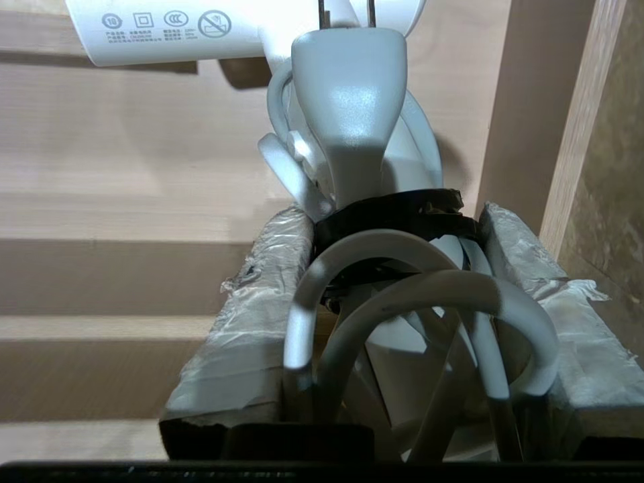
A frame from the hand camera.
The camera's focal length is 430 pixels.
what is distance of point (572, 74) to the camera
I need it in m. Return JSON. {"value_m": 0.244}
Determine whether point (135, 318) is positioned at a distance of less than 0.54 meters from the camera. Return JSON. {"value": true}
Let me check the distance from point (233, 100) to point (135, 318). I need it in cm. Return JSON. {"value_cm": 18.1}
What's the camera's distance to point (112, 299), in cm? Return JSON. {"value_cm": 32.4}
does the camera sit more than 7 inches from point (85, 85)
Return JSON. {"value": true}
